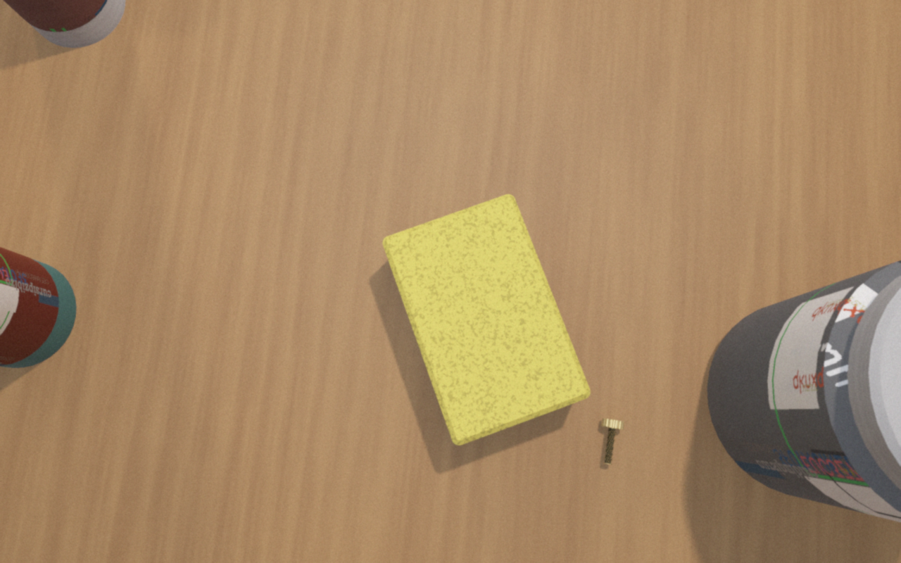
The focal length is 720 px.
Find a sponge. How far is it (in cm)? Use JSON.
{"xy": [485, 319], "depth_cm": 29.0}
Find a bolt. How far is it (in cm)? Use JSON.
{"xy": [611, 437], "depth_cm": 31.2}
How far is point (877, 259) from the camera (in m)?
0.331
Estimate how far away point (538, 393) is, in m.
0.285
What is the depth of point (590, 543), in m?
0.310
